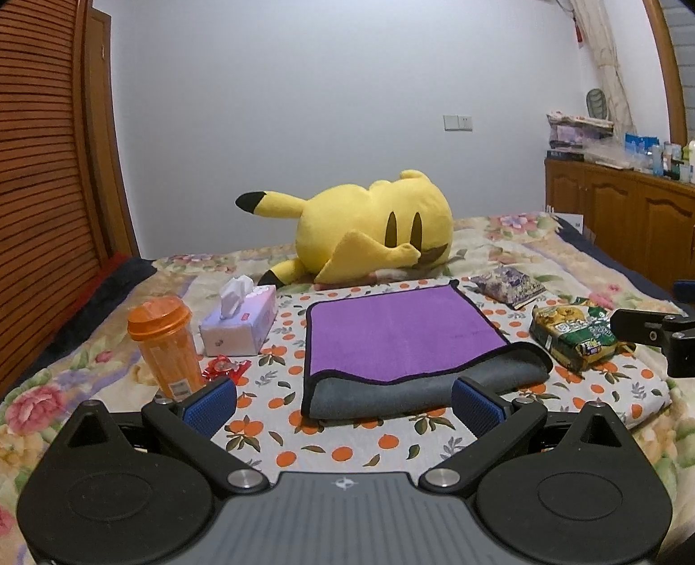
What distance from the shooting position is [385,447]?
30.5 cm

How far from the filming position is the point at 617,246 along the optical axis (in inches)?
48.66

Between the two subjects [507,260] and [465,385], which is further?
[507,260]

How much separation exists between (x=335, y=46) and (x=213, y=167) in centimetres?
96.1

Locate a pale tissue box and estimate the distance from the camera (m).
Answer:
(240, 324), 0.478 m

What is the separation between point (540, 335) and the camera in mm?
428

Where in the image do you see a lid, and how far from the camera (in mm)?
[160,317], 332 mm

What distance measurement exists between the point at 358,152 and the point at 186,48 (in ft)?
4.031

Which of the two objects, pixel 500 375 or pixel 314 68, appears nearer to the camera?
pixel 500 375

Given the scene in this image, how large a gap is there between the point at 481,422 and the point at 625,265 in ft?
5.501

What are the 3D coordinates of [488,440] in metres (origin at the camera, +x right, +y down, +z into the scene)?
(0.036, 0.039, 0.072)

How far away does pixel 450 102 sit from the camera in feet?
5.370

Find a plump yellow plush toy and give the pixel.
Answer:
[370, 230]

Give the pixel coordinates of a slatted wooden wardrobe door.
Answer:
(29,171)

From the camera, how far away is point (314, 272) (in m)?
0.828

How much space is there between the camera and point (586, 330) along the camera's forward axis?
0.382 m

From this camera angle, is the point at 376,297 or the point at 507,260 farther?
the point at 507,260

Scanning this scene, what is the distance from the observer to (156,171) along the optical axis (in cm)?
167.9

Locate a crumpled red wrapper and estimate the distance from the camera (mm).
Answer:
[224, 368], 441 mm

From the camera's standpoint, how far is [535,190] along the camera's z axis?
71.57 inches

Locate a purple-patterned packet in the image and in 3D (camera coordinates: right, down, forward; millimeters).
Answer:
(509, 286), at (304, 4, 574)

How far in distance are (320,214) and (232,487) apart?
28.88 inches

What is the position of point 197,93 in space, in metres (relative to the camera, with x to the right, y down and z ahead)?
(-0.845, -1.086, 1.538)
